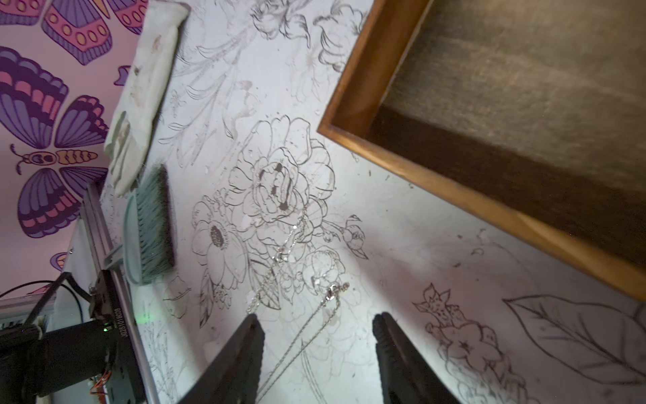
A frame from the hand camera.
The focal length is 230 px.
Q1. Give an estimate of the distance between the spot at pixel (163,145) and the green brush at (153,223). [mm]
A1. approx. 94 mm

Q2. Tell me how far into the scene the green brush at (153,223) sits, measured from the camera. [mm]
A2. approx. 268 mm

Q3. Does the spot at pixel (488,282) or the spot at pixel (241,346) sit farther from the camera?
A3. the spot at pixel (488,282)

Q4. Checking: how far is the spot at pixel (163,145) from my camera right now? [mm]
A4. approx. 292 mm

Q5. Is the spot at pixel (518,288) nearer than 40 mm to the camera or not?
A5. no

